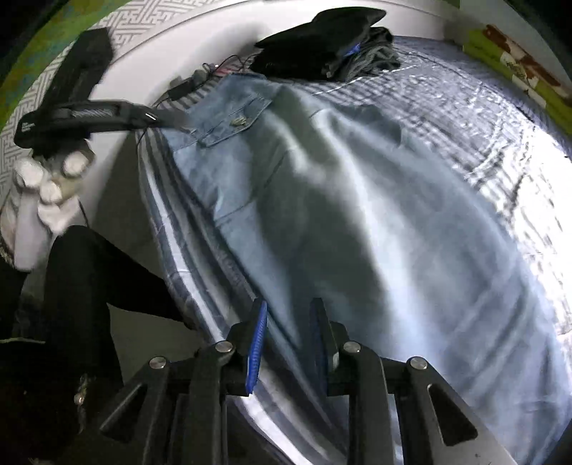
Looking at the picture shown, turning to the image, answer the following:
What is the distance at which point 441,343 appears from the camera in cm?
12.8

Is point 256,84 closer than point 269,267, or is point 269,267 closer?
point 269,267

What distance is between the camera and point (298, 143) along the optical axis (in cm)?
22.2

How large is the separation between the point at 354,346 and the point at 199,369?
58 millimetres

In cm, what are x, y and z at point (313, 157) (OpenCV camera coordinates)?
(2.8, -8.7, 21.0)

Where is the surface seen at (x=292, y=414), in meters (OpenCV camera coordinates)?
(0.005, 0.124, 0.125)

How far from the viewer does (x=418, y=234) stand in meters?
0.170

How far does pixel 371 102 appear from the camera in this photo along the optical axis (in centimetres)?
28.9

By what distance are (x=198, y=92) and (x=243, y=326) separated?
536 mm

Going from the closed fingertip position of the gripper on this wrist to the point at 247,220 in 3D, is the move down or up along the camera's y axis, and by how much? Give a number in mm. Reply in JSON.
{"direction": "up", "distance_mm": 57}

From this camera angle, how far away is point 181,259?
0.193 m

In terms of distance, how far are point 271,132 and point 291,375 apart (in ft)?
0.804

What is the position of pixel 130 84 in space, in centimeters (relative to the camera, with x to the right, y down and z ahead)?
(-43.2, -44.2, 37.2)

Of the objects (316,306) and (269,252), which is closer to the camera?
(316,306)

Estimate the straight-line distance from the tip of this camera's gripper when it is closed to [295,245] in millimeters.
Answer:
62

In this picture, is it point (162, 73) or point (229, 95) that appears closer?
point (229, 95)

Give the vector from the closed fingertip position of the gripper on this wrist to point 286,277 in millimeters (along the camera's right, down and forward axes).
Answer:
(0, -10, 43)

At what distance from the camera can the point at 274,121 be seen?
243 millimetres

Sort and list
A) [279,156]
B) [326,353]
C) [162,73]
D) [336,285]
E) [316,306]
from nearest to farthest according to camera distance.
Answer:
[326,353] < [316,306] < [336,285] < [279,156] < [162,73]

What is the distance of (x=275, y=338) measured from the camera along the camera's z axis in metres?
0.149

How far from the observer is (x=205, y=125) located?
272 millimetres

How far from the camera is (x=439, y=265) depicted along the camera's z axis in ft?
0.510

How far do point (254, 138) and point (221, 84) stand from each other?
0.211 meters

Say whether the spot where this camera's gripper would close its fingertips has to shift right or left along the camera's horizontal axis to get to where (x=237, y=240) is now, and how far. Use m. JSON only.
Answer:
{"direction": "left", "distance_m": 0.043}

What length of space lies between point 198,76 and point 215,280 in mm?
554

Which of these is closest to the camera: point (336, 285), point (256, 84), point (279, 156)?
point (336, 285)

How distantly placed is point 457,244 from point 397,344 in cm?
10.9
